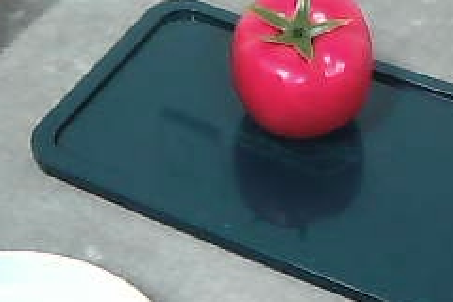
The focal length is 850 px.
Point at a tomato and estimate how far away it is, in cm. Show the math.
Position in the image: (302, 40)
Endpoints: (232, 76), (370, 42)
Size in pixels = √((370 - 232)² + (76 - 42)²) = 142 px
True size ≈ 7.3 cm
Distance from the camera = focal length · true size / size in pixels = 850 · 7.3 / 142 = 43.7 cm
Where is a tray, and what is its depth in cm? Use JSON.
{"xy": [408, 210], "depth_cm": 44.7}
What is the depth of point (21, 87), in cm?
50.9
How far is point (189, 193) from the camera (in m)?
0.453
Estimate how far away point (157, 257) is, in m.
0.432
